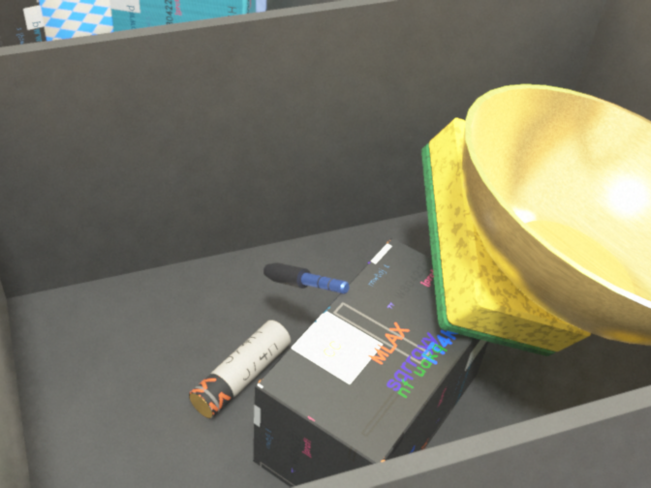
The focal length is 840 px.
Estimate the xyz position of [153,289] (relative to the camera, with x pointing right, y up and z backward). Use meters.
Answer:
(-0.105, -0.028, -0.513)

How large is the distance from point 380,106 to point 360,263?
10.5 centimetres

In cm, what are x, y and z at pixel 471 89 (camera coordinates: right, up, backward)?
(8.7, 9.3, -51.0)

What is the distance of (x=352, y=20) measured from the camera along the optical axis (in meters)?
0.444

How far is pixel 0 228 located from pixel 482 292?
0.864 ft

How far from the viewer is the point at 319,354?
1.317 feet

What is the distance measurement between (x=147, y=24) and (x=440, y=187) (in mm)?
234

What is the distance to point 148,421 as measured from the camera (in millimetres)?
450

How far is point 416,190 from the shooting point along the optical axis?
55.9 centimetres

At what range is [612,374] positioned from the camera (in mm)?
495

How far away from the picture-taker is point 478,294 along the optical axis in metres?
0.383

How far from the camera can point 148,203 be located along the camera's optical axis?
1.591ft

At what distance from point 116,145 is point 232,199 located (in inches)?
3.36

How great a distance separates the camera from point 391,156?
1.731 feet

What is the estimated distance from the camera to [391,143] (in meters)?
0.520

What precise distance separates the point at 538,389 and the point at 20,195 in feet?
1.006

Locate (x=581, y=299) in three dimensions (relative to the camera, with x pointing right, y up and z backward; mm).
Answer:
(97, -21, -324)

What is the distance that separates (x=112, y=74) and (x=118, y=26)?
146mm
